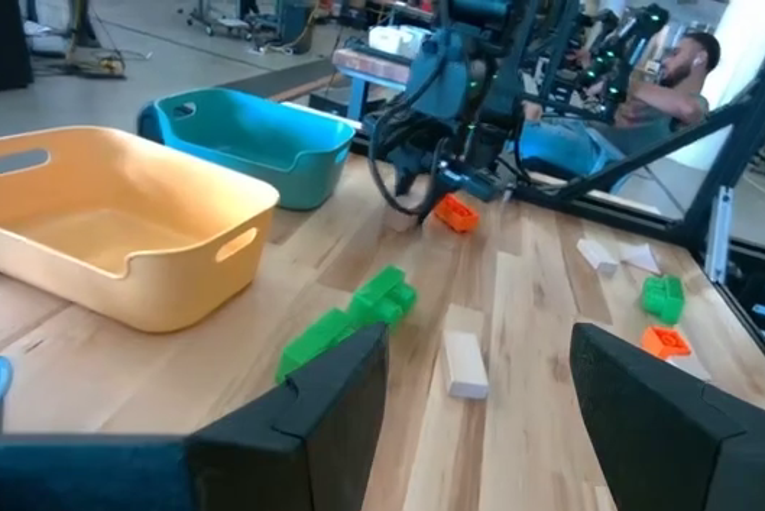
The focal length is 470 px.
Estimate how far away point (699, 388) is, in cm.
7.5
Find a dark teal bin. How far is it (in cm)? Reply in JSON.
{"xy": [271, 139], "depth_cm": 63.4}
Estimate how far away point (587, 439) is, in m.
0.352
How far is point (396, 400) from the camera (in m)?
0.337
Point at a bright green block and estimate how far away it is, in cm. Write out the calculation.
Location: (382, 301)
Opposite edges: (367, 284), (398, 322)
Span in the image = √((398 - 367)² + (322 - 284)²) = 49 px
Real span ≈ 4.1 cm
Depth = focal length × real span / span in the image = 470 × 4.1 / 49 = 39.3 cm
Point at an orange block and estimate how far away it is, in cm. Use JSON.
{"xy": [665, 345], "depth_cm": 44.6}
